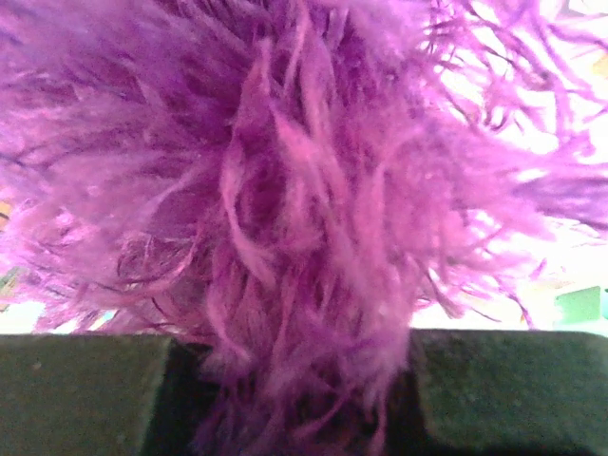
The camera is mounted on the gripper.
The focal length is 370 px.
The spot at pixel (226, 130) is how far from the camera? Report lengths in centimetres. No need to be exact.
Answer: 7 cm.
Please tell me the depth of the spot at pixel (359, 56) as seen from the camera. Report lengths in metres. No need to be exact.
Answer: 0.07 m.
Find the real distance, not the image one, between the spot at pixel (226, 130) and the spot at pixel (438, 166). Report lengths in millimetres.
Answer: 40 mm.
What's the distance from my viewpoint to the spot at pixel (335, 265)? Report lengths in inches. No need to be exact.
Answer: 2 in.
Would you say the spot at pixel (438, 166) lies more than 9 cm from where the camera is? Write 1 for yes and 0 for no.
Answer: 0
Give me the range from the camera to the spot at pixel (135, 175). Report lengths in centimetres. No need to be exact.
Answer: 7 cm.
